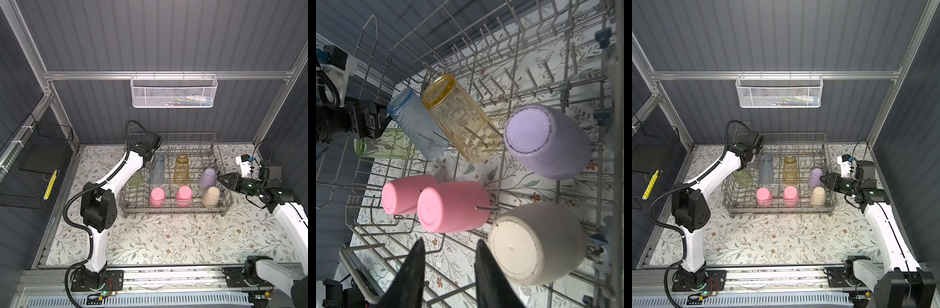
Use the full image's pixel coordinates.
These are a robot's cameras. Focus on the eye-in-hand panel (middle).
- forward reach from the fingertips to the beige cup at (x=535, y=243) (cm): 3.4
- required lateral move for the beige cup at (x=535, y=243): right
